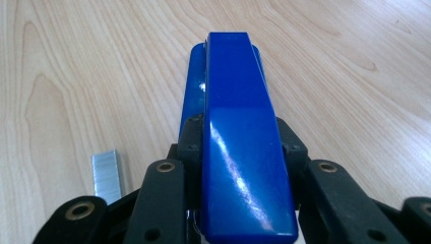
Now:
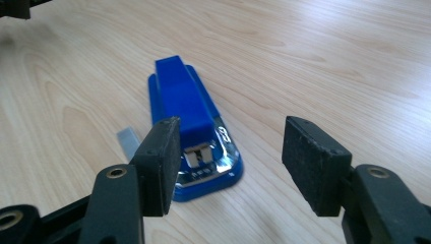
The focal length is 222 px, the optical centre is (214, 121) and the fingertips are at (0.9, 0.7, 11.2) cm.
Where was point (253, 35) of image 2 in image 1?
[334, 37]
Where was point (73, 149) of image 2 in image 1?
[28, 155]
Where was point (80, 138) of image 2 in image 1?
[43, 138]
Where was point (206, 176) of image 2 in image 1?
out of view
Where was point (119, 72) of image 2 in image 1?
[129, 39]
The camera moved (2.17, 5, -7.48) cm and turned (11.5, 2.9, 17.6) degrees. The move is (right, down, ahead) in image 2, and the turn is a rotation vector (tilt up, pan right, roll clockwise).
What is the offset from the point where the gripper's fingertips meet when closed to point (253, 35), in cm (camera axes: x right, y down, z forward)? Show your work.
In image 1: (334, 37)
Lens distortion: small
With the camera's turn undone = (334, 37) rotated by (-11.5, -2.9, -17.6) degrees = (291, 58)
Disparity in x = 291 − 253 = 38 px
Pixels from centre = 291 − 214 = 77 px
Depth = (focal length × move right − pixels from centre × move ahead) ÷ disparity = (222 × 2.17 − 77 × (-7.48)) ÷ 38 = (481.74 − (-575.96)) ÷ 38 = 1057.7 ÷ 38 = 27.8 cm
Right of the camera ≈ 4.9 cm
Down from the camera ≈ -11.0 cm
From the fingertips = (right, down, depth) − fingertips = (4.9, -11.0, 27.8) − (0.9, 0.7, 11.2) = (4.0, -11.7, 16.6) cm
Between the fingers? no
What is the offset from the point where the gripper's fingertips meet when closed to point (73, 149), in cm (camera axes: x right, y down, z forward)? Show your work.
In image 1: (28, 155)
Lens distortion: small
With the camera's turn undone = (28, 155) rotated by (-11.5, -2.9, -17.6) degrees = (20, 270)
Disparity in y = 270 − 149 = 121 px
Pixels from centre = 270 − 121 = 149 px
Depth = (focal length × move down − pixels from centre × move ahead) ÷ disparity = (222 × 5 − 149 × (-7.48)) ÷ 121 = (1110 − (-1114.52)) ÷ 121 = 2224.52 ÷ 121 = 18.4 cm
Right of the camera ≈ -11.9 cm
Down from the camera ≈ 2.4 cm
From the fingertips = (right, down, depth) − fingertips = (-11.9, 2.4, 18.4) − (0.9, 0.7, 11.2) = (-12.8, 1.7, 7.2) cm
Between the fingers? no
